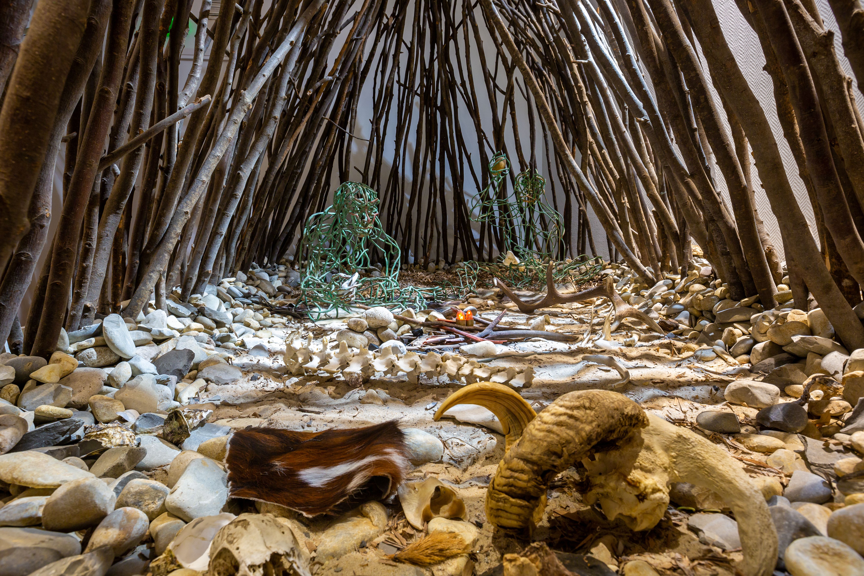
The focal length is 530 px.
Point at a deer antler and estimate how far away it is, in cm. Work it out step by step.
Location: (583, 296)
Endpoints: (495, 284), (663, 329)
Span in pixels = √((663 - 495)² + (329 - 284)²) = 174 px
Actual span ≈ 64.3 cm
Depth = focal length × actual span / span in pixels = 530 × 64.3 / 174 = 195.9 cm
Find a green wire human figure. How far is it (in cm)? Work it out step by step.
Location: (348, 253)
Endpoints: (338, 312), (357, 182)
Span in pixels = √((357 - 338)² + (312 - 182)²) = 131 px
Actual span ≈ 67.8 cm
Depth = focal length × actual span / span in pixels = 530 × 67.8 / 131 = 274.3 cm
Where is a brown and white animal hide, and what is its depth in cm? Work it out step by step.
Location: (317, 465)
Endpoints: (229, 471), (409, 462)
Span in pixels = √((409 - 229)² + (471 - 462)²) = 180 px
Actual span ≈ 33.9 cm
Depth = focal length × actual span / span in pixels = 530 × 33.9 / 180 = 99.8 cm
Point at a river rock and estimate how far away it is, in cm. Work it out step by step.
Location: (78, 505)
Endpoints: (42, 520), (112, 491)
Span in pixels = √((112 - 42)² + (520 - 491)²) = 76 px
Actual span ≈ 12.2 cm
Depth = focal length × actual span / span in pixels = 530 × 12.2 / 76 = 85.1 cm
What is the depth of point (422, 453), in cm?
107.6
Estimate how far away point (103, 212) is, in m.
1.55
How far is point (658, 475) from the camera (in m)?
0.82
